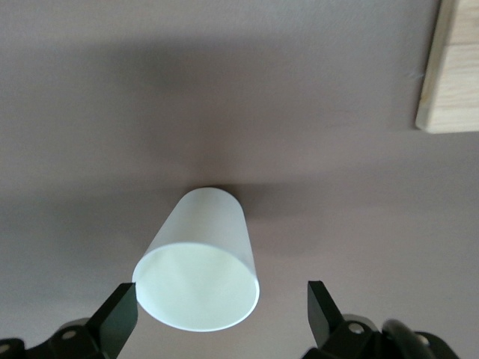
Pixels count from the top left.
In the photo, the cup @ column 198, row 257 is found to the left of the gripper.
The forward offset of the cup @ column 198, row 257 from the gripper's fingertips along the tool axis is 0.06 m.
